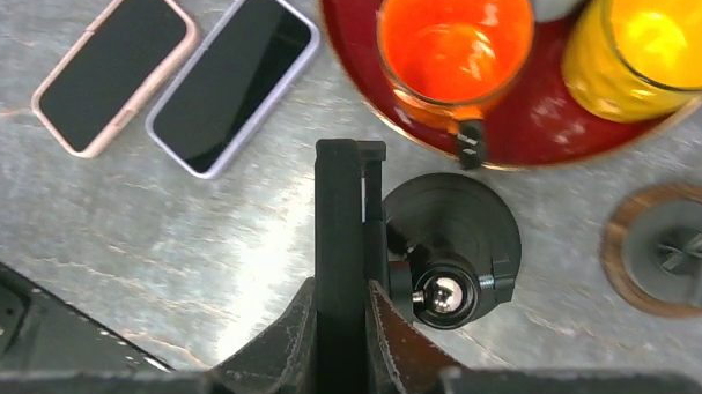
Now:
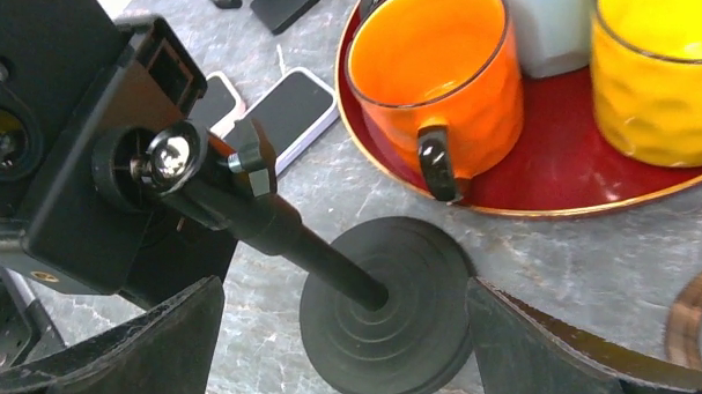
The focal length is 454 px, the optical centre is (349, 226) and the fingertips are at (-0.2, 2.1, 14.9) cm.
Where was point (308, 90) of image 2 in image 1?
[279, 18]
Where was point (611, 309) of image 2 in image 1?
[568, 227]
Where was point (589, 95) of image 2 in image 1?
[562, 49]
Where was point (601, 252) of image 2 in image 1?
[562, 185]
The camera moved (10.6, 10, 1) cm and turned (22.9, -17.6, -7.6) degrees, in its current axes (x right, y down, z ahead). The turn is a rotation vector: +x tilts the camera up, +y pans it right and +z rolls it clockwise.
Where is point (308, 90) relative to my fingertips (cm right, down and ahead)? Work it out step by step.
In image 1: (279, 18)
Lens distortion: small
Without the rotation = (279, 18) rotated by (-22.9, 17.6, 7.6) degrees = (435, 215)
Shift in x = 435 − 308 = 127 px
Pixels from centre = 435 − 349 = 86 px
Depth = (focal length × move right − pixels from centre × move ahead) ÷ shift = (454 × 10.6 − 86 × 1) ÷ 127 = (4812.4 − 86) ÷ 127 = 4726.4 ÷ 127 = 37.2 cm
Right of the camera = (x − centre x) × depth ÷ focal length = (308 − 349) × 37.2 ÷ 454 = -3.4 cm
Down from the camera = (y − centre y) × depth ÷ focal length = (90 − 226) × 37.2 ÷ 454 = -11.1 cm
Offset = (right, down, depth) − fingertips = (-3.4, -11.1, 37.2) − (-0.2, 2.1, 14.9) = (-3.2, -13.2, 22.3) cm
Between the fingers? no
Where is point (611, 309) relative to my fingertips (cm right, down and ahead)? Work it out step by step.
In image 1: (568, 227)
Lens distortion: small
Without the rotation = (568, 227) rotated by (-22.9, 17.6, 7.6) degrees = (804, 501)
Shift in x = 804 − 611 = 193 px
Pixels from centre = 804 − 349 = 455 px
Depth = (focal length × move right − pixels from centre × move ahead) ÷ shift = (454 × 10.6 − 455 × 1) ÷ 193 = (4812.4 − 455) ÷ 193 = 4357.4 ÷ 193 = 22.6 cm
Right of the camera ≈ 13.2 cm
Down from the camera ≈ 4.2 cm
Offset = (right, down, depth) − fingertips = (13.2, 4.2, 22.6) − (-0.2, 2.1, 14.9) = (13.4, 2.1, 7.7) cm
Between the fingers? no
